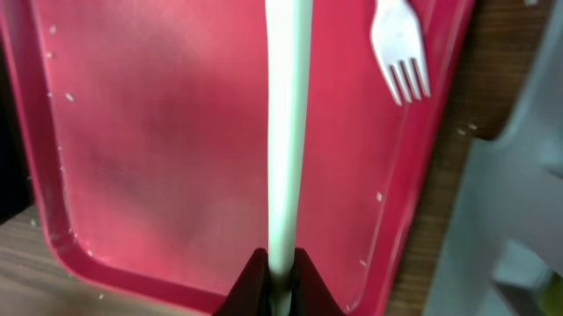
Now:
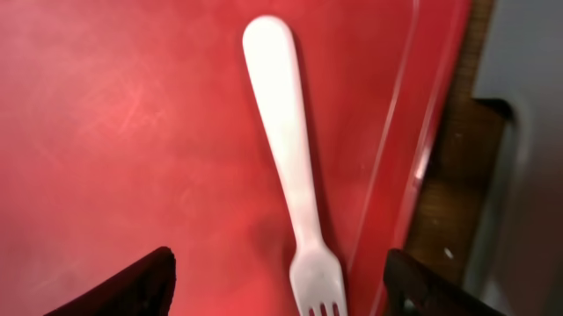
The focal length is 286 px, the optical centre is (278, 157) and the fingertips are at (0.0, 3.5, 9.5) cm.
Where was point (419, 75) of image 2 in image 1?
out of view
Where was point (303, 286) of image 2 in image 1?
[383, 45]
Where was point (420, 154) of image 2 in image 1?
out of view
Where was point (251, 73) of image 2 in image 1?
out of view
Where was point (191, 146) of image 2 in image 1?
out of view
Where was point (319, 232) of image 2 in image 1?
out of view
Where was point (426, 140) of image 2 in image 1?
out of view
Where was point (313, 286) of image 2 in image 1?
[392, 46]
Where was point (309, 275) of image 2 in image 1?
[388, 35]
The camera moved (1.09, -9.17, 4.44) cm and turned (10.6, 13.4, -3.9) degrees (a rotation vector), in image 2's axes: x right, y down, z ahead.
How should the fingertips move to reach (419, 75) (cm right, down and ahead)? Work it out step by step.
In image 1: out of view, so can't triangulate
Depth: about 12.4 cm
Right of the camera = (x - centre x) * depth / focal length = (419 - 278) * 12.4 / 286 = 6.1 cm
Down from the camera = (y - centre y) * depth / focal length = (75 - 157) * 12.4 / 286 = -3.6 cm
From the fingertips = (right, down, depth) - fingertips = (6.1, -3.6, 12.4) - (0.0, 3.5, 9.5) = (6.1, -7.1, 2.9) cm
Between the fingers? no
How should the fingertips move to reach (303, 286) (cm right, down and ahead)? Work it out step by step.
In image 1: (383, 45)
Lens distortion: small
With the camera's turn undone = (383, 45) rotated by (-10.6, -13.4, 3.9) degrees = (313, 111)
Parallax in y = 111 - 286 = -175 px
Pixels from centre = 111 - 157 = -46 px
Depth = (focal length * move down - pixels from centre * move ahead) / parallax = (286 * (-9.17) - (-46) * 4.44) / (-175) = (-2622.62 - (-204.24)) / (-175) = -2418.38 / (-175) = 13.8 cm
Right of the camera = (x - centre x) * depth / focal length = (303 - 278) * 13.8 / 286 = 1.2 cm
Down from the camera = (y - centre y) * depth / focal length = (286 - 157) * 13.8 / 286 = 6.2 cm
From the fingertips = (right, down, depth) - fingertips = (1.2, 6.2, 13.8) - (0.0, 3.5, 9.5) = (1.2, 2.7, 4.3) cm
Between the fingers? no
